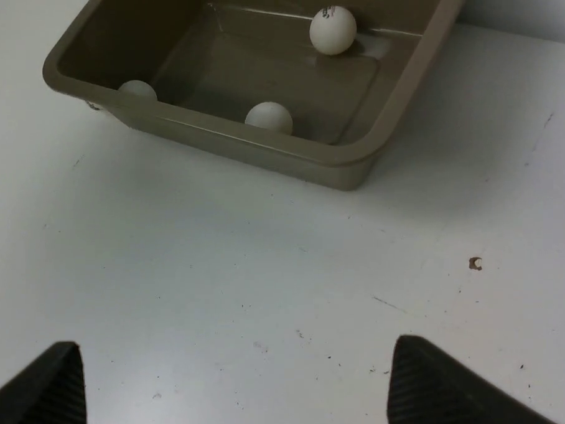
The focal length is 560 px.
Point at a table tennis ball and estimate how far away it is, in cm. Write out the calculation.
Position in the image: (333, 27)
Edge pixels: (310, 30), (356, 30)
Span in the image = 356 − 310 = 46 px
Actual span ≈ 3.9 cm
Depth = focal length × actual span / span in the image = 560 × 3.9 / 46 = 47.5 cm
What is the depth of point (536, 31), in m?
0.47
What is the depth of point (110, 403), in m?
0.42
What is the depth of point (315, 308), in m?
0.41
